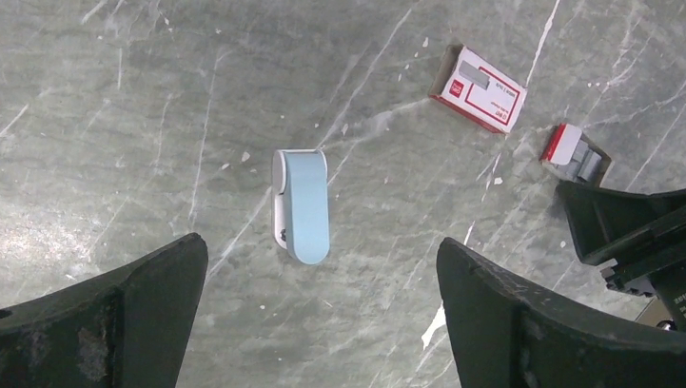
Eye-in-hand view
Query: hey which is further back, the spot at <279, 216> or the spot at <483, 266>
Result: spot at <279, 216>
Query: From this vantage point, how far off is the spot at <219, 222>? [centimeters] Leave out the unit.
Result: 25.0
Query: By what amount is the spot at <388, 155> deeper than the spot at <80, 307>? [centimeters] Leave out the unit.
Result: 20.9
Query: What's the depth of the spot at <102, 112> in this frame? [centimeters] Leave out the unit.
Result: 21.1
